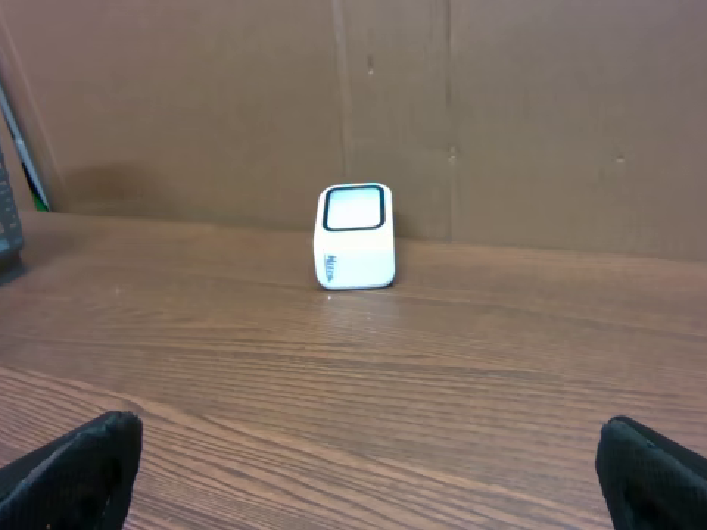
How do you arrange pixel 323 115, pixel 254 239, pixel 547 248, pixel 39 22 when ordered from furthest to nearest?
1. pixel 39 22
2. pixel 254 239
3. pixel 323 115
4. pixel 547 248

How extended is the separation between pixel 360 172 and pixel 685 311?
1.364 ft

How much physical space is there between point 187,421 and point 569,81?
19.81 inches

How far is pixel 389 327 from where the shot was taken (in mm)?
468

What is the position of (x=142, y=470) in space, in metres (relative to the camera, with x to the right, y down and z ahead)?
(-0.146, 0.142, 0.335)

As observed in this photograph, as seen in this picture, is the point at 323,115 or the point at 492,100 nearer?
the point at 492,100

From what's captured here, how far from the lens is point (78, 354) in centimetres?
47.7

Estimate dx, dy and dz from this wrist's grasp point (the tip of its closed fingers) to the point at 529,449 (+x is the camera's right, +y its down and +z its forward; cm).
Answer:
(11.5, 9.0, 22.2)

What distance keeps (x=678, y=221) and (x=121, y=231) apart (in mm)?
801

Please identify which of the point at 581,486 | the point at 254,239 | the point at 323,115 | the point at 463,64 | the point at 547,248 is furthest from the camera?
the point at 254,239

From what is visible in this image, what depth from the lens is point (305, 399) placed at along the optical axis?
0.385 meters

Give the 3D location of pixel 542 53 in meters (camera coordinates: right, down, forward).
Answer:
(0.206, -0.229, 0.507)

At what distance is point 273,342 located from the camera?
1.519 ft

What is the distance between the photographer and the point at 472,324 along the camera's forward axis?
459mm

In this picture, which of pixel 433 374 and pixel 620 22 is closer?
pixel 433 374

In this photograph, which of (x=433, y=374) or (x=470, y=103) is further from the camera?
(x=470, y=103)

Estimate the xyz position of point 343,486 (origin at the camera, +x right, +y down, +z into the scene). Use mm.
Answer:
(-6, 142, 306)

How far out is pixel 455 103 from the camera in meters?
0.568

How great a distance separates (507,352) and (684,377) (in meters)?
0.135

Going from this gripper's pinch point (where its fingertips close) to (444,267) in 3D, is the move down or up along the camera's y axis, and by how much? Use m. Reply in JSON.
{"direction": "up", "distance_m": 0.032}

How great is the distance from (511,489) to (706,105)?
0.435 meters

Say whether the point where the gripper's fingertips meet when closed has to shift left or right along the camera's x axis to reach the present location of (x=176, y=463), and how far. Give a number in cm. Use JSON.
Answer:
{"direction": "left", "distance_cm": 12.7}

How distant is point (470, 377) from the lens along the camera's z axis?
15.26 inches

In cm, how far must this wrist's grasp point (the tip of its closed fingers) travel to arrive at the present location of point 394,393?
29.5

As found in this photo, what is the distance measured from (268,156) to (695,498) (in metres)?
0.700

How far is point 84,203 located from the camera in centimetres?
94.7

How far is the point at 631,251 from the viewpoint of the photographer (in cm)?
55.6
